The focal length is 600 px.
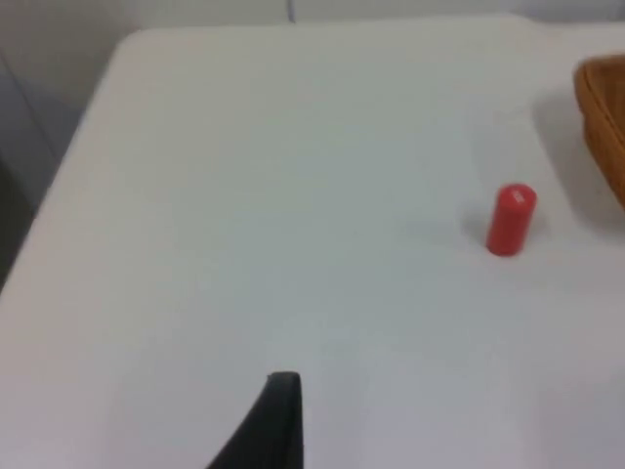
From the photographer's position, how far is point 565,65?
663 mm

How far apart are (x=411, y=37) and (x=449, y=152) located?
0.696 ft

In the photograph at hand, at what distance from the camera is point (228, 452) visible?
0.381 ft

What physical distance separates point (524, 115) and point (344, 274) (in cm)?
27.1

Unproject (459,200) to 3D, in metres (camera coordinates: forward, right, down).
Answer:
(0.539, 0.129, -0.040)

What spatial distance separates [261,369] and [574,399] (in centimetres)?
21.8

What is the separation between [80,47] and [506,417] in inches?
27.04

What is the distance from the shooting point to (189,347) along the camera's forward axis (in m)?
0.454

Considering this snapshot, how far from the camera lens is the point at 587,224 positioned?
1.679ft

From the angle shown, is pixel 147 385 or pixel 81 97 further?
pixel 81 97

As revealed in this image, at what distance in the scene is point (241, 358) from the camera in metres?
0.445

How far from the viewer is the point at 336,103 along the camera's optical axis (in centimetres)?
64.4

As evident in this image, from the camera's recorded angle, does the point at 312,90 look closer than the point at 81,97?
Yes

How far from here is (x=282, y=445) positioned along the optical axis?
12.5cm

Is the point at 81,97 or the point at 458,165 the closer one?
the point at 458,165

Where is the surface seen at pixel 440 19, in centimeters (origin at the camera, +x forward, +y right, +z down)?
(74.3, 15.3, -27.9)

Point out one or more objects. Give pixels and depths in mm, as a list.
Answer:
- cylinder (510, 220): 462 mm

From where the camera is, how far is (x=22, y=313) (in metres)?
0.485
